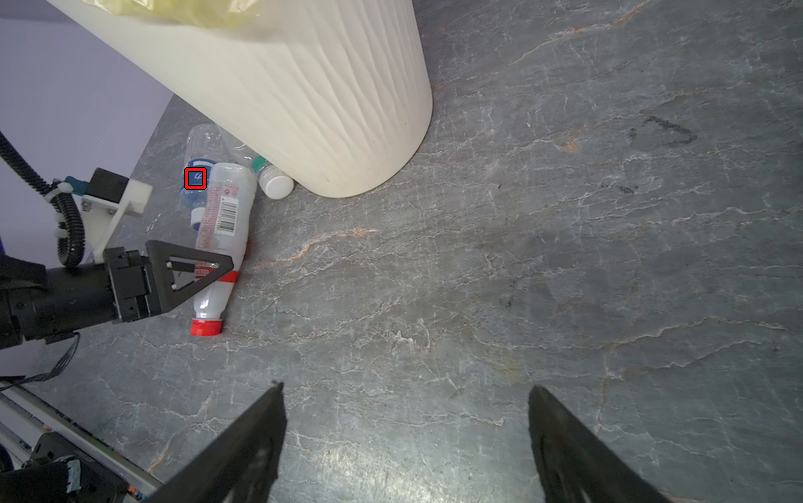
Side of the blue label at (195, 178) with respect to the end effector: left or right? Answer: Left.
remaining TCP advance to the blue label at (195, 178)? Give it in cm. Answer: Around 32.2 centimetres.
